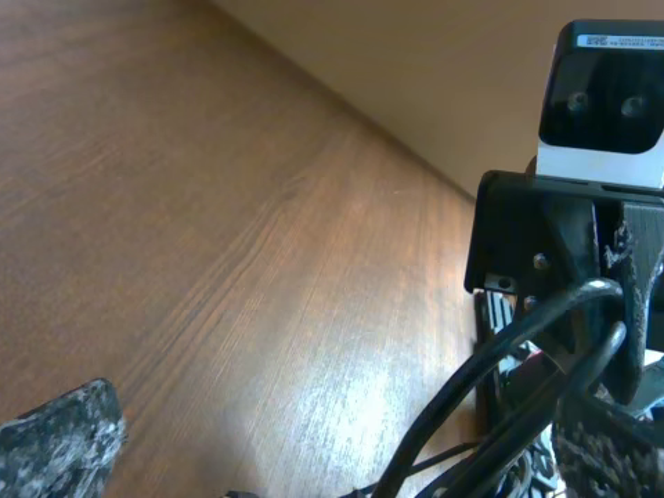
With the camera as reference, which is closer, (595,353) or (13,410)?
(595,353)

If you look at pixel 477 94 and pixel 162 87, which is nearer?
pixel 162 87

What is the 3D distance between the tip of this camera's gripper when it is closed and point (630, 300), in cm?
10.9

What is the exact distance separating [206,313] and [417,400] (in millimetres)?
233

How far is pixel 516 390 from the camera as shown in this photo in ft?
1.67

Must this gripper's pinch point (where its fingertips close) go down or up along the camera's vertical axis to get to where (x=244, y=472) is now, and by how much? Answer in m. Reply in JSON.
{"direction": "down", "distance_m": 0.125}

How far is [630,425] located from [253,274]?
0.40 metres

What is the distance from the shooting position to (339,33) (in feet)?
2.84

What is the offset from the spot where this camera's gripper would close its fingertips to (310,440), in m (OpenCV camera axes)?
(-0.019, 0.122, 0.270)

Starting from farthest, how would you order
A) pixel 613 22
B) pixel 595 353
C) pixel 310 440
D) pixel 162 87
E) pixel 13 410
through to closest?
pixel 162 87 > pixel 310 440 > pixel 13 410 > pixel 613 22 > pixel 595 353

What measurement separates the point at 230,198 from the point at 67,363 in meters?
0.25

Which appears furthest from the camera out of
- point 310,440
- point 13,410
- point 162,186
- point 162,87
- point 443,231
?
point 443,231

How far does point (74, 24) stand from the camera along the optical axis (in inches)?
22.23

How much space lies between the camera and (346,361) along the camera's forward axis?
0.45 metres

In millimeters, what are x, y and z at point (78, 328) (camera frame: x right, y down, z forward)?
(-180, 57, 323)

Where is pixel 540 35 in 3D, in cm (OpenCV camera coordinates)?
(37.5, -38.5, 79.2)

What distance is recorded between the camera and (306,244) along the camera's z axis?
0.53 metres

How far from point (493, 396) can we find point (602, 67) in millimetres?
435

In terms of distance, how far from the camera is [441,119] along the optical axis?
906 millimetres

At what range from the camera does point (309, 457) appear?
1.166 ft

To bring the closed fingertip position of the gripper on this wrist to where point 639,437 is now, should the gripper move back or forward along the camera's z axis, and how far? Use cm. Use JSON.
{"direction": "back", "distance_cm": 2.5}

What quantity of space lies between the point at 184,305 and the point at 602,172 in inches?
12.64

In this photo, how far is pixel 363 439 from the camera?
1.296 ft

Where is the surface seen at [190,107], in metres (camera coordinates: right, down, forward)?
(-0.184, -0.184, 0.588)

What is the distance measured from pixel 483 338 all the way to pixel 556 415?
0.55 m

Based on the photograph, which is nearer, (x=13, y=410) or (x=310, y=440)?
(x=13, y=410)

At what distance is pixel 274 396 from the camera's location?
14.75 inches
